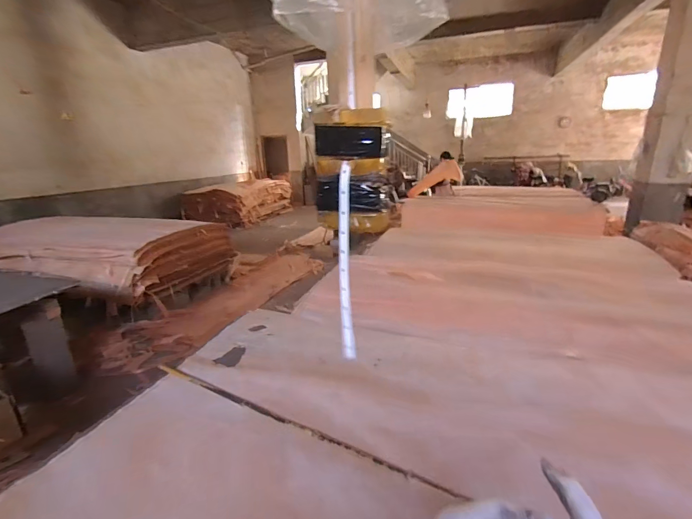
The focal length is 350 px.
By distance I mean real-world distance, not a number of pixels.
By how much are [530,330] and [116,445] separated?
2055 mm

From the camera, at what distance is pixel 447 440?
974 mm

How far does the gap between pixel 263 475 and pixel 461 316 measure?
1.755 m

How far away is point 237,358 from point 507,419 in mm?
955

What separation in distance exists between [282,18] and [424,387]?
103.1 cm

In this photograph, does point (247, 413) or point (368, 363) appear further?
point (368, 363)

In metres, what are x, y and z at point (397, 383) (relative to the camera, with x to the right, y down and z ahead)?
(0.170, 0.408, 1.141)

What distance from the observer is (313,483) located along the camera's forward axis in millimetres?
820

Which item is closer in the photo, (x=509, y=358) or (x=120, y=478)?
(x=120, y=478)

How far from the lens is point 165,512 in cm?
77.4

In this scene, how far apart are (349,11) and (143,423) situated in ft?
3.963

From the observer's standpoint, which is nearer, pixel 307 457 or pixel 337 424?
pixel 307 457

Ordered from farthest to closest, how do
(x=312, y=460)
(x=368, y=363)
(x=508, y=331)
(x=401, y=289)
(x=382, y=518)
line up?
(x=401, y=289), (x=508, y=331), (x=368, y=363), (x=312, y=460), (x=382, y=518)

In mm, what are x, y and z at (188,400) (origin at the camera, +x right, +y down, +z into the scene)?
(-514, 460, 1128)

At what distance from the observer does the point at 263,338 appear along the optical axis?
58.34 inches

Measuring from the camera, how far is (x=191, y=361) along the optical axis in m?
1.387

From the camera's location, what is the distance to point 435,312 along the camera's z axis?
94.05 inches

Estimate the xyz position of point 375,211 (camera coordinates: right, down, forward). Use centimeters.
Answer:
(5.0, -8.1, 57.9)

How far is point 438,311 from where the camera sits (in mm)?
2398

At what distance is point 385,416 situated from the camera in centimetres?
105.1

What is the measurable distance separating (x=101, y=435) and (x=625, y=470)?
1381mm

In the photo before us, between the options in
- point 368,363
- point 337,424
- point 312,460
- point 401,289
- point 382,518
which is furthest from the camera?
point 401,289

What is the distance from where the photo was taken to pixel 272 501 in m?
0.785
